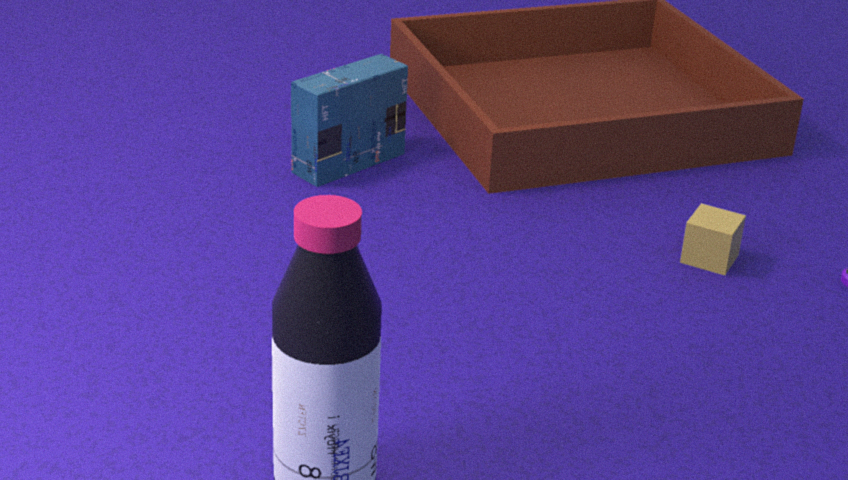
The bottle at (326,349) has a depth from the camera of 600 millimetres.
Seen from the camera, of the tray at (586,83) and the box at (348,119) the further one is the tray.
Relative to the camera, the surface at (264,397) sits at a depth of 741 millimetres.
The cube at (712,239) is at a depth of 870 millimetres.
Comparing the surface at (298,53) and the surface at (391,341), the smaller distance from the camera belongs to the surface at (391,341).
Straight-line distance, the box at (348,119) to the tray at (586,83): 271 millimetres.
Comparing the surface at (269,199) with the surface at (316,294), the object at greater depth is the surface at (269,199).
